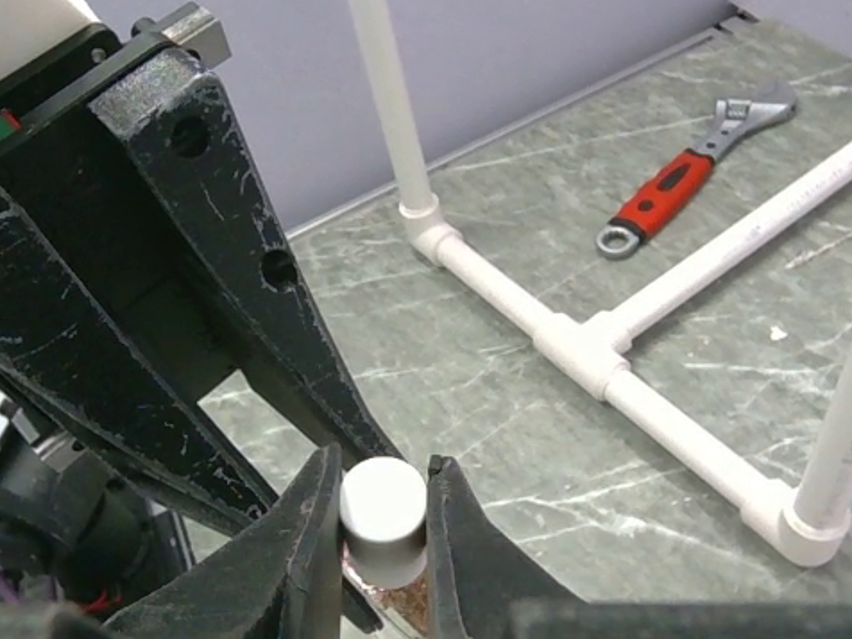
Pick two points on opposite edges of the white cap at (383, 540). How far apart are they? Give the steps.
True size ≈ 2.4 cm
Endpoints: (383, 457), (383, 587)
Apparent size = 587 - 457 = 130 px
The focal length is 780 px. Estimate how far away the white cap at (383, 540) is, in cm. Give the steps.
Distance = focal length * true size / apparent size = 780 * 2.4 / 130 = 14.4 cm
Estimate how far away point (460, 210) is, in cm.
70.0
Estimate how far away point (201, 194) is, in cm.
14.4
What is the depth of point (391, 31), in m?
0.52
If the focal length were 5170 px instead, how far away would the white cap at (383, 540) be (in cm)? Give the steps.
Distance = focal length * true size / apparent size = 5170 * 2.4 / 130 = 95.4 cm
